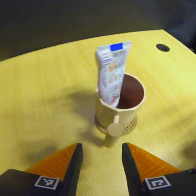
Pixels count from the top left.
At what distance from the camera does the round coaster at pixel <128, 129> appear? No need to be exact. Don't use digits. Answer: Two hundred seventy-two millimetres
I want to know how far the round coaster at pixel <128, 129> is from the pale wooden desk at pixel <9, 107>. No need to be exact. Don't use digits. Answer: Two hundred eighty-seven millimetres
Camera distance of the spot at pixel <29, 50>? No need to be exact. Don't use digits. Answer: Three hundred sixty-nine millimetres
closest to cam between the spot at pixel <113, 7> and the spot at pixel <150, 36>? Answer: The spot at pixel <113, 7>
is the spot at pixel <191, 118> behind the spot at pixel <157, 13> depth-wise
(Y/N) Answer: N
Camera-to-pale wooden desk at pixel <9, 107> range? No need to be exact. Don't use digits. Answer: Two hundred ninety millimetres
